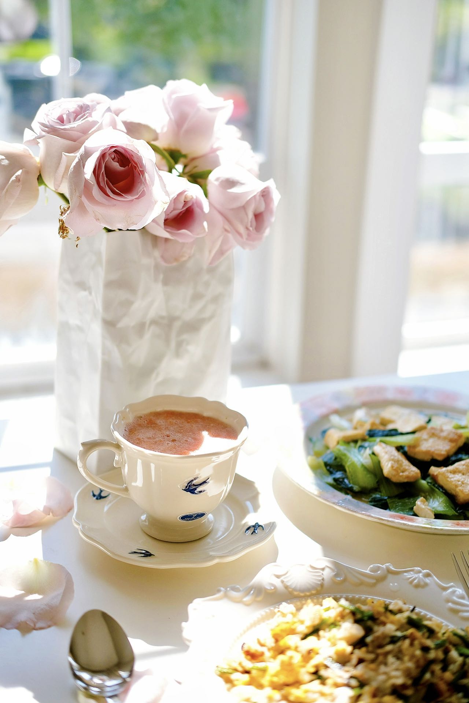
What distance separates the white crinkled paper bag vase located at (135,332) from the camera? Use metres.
Maybe 0.847m.
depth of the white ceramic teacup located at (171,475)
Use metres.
Maybe 0.742m.
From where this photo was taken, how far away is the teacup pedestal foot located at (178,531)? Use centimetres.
The camera is 77.8cm from the teacup pedestal foot located at (178,531).
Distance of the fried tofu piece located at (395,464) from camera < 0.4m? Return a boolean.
false
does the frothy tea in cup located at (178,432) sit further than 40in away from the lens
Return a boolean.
false
